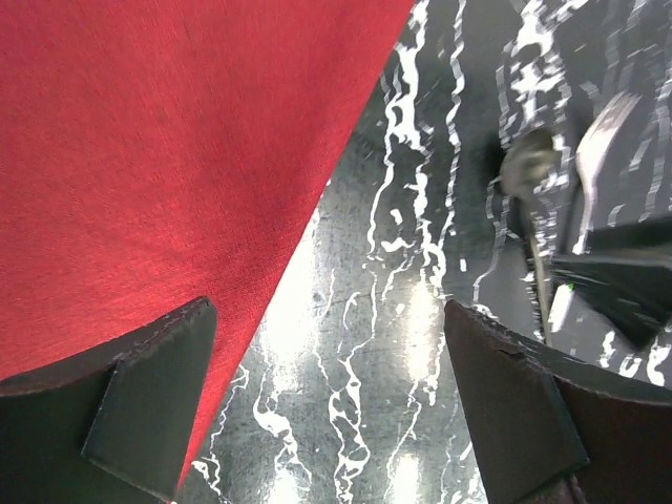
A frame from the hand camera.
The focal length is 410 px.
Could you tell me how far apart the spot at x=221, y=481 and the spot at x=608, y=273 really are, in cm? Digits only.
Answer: 28.7
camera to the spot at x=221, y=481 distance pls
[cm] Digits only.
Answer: 28.5
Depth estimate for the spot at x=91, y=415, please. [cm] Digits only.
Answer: 7.0
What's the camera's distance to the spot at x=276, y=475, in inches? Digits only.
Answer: 11.7
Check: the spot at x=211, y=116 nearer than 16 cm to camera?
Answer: No.
